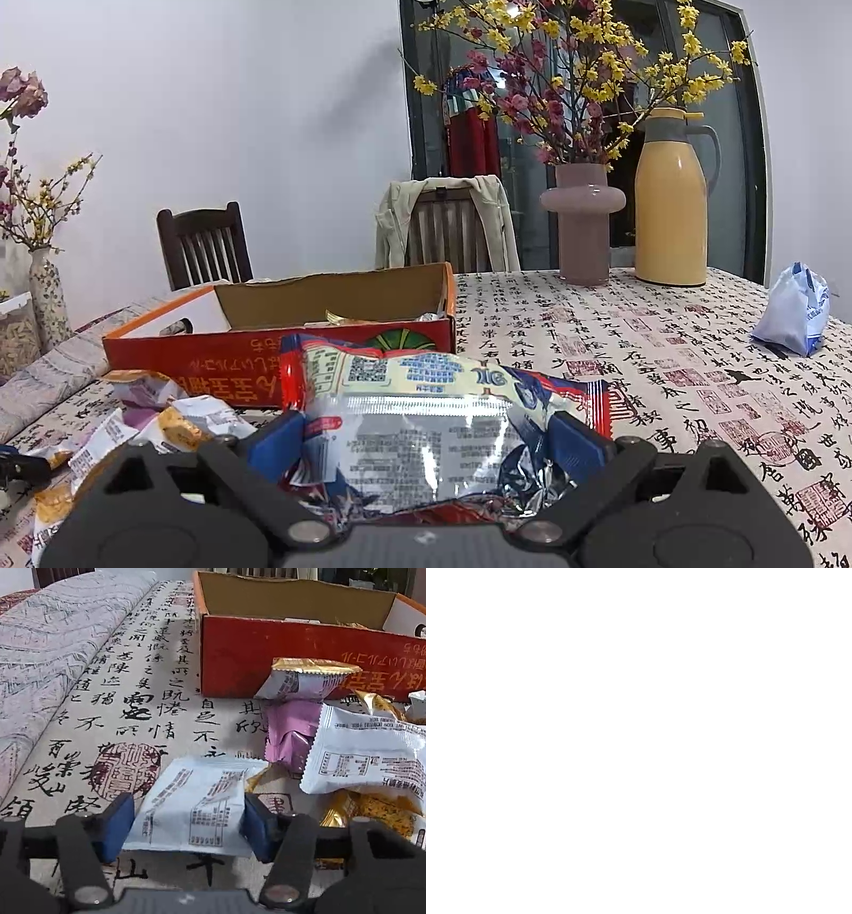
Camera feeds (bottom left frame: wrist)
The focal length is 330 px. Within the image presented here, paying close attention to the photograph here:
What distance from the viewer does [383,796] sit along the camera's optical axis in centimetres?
15.8

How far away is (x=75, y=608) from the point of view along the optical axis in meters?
0.44

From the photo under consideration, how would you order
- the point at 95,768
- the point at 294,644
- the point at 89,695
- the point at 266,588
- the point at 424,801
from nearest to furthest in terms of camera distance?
the point at 424,801 → the point at 95,768 → the point at 294,644 → the point at 89,695 → the point at 266,588

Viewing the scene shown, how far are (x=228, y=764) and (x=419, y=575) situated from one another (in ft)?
2.39

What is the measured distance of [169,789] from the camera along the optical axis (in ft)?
0.50

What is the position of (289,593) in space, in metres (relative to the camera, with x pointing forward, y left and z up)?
(0.424, -0.113, 0.207)

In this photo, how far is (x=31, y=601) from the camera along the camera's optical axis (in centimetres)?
41.9

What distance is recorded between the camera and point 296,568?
128.8 centimetres

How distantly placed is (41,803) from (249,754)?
0.14 meters

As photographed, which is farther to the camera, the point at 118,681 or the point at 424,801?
the point at 118,681

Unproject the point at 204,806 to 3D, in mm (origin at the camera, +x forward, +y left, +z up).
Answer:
(135, 3, -27)

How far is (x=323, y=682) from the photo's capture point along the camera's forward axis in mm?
214

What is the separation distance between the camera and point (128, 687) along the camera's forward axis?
0.925 feet

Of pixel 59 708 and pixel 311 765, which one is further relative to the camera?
pixel 59 708

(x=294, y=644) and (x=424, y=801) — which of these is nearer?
(x=424, y=801)

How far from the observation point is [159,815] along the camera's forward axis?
13.3 centimetres

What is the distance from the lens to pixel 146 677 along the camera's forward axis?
0.969 ft

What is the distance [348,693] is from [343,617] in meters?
0.24

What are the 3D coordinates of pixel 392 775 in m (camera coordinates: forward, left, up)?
(0.153, -0.095, -0.019)

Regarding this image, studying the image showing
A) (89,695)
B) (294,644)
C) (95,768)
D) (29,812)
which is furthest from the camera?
(89,695)

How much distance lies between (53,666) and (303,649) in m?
0.23

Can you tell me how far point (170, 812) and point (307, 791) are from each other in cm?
7.9

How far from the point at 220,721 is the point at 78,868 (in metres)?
0.19
